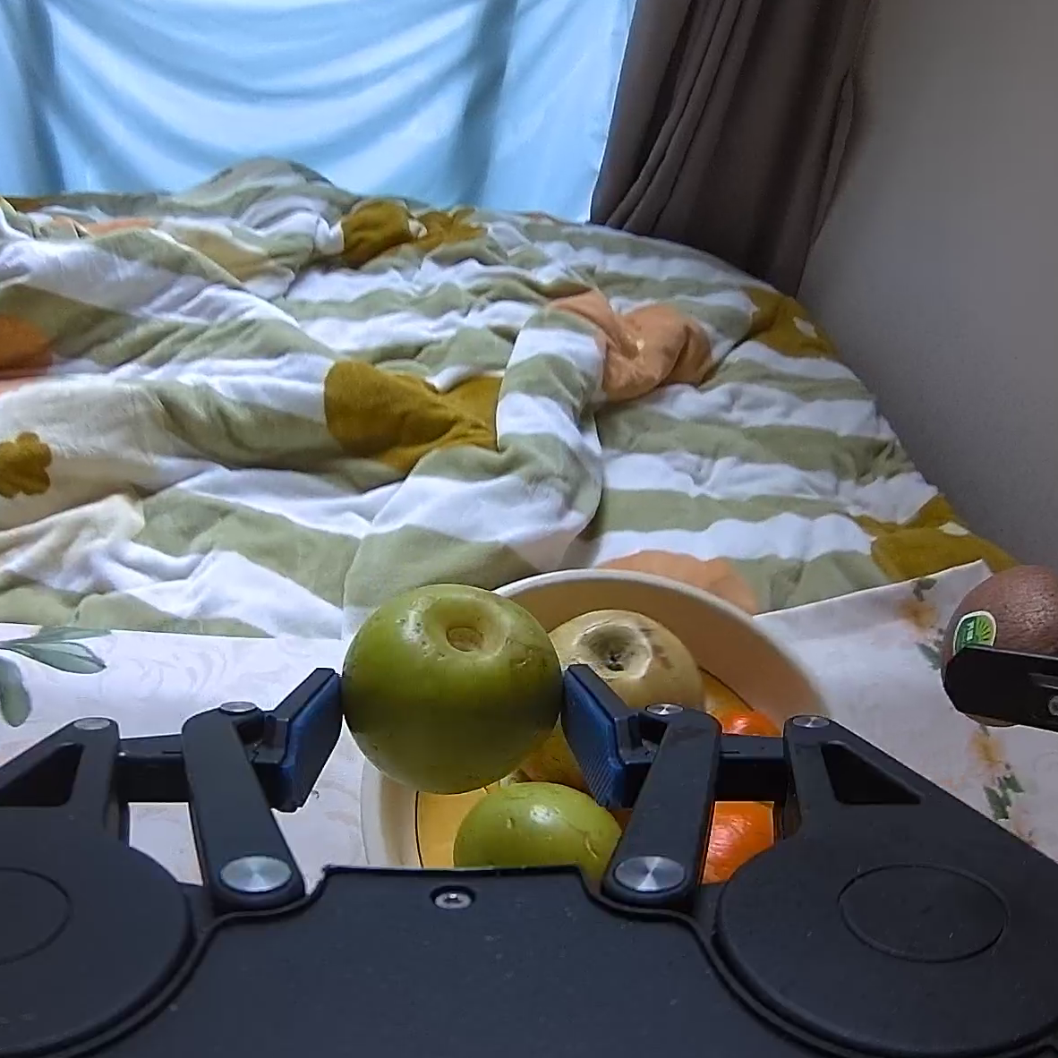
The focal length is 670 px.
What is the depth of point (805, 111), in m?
0.926
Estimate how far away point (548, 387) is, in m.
0.620
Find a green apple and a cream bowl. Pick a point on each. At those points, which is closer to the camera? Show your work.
Green apple: at (453, 686), depth ≈ 12.5 cm
Cream bowl: at (766, 631), depth ≈ 25.3 cm
Comparison: 12.5 < 25.3
Closer: green apple
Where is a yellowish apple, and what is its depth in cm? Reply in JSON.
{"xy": [627, 644], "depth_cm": 21.1}
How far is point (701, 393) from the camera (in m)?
0.759
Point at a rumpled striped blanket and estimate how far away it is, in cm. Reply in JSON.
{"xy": [274, 398], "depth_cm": 57.4}
